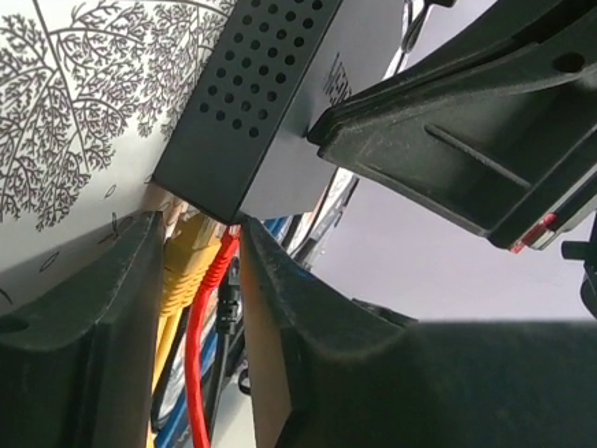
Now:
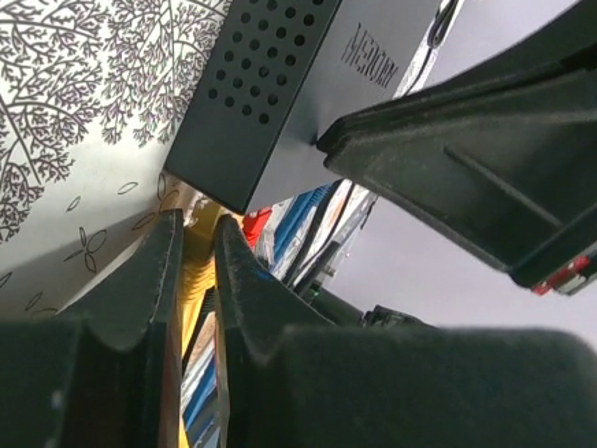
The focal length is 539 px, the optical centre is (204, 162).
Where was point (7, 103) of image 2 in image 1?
[73, 99]
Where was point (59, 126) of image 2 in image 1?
[107, 120]
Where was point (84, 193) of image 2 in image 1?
[119, 182]
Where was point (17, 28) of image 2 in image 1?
[87, 34]
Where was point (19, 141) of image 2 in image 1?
[78, 133]
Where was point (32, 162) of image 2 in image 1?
[84, 151]
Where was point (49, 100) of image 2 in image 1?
[103, 97]
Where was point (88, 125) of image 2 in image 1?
[128, 120]
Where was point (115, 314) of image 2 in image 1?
on the gripper
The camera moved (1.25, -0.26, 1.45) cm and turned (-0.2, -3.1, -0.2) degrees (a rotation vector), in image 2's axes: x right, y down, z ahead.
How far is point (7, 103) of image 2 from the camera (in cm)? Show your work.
Match in image 1: (73, 99)
Lens distortion: small
Without the rotation = (73, 99) rotated by (0.2, 3.1, 0.2) degrees = (104, 97)
Shift in x = 104 − 7 = 97 px
Pixels from centre = 104 − 204 = -100 px
Depth = (focal length × move right − pixels from centre × move ahead) / shift = (539 × 1.25 − (-100) × 1.45) / 97 = (673.75 − (-145)) / 97 = 818.75 / 97 = 8.4 cm
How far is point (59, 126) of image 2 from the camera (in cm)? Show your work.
Match in image 1: (107, 120)
Lens distortion: small
Without the rotation = (107, 120) rotated by (0.2, 3.1, 0.2) degrees = (137, 118)
Shift in x = 137 − 59 = 78 px
Pixels from centre = 137 − 204 = -67 px
Depth = (focal length × move right − pixels from centre × move ahead) / shift = (539 × 1.25 − (-67) × 1.45) / 78 = (673.75 − (-97.15)) / 78 = 770.9 / 78 = 9.9 cm
